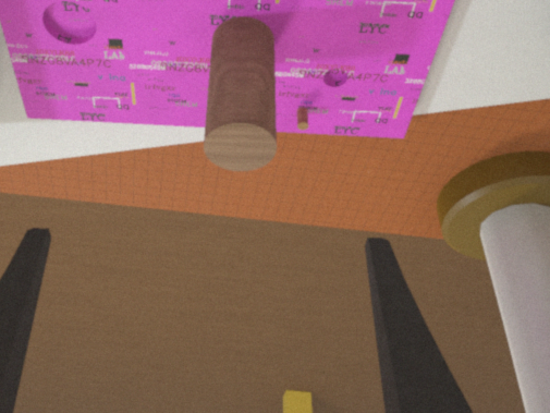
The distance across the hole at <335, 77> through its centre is 0.012 metres.
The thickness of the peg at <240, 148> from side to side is 0.030 metres.
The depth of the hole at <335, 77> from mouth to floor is 0.004 metres.
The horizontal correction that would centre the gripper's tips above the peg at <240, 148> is 0.067 metres.
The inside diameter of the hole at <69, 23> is 0.025 metres.
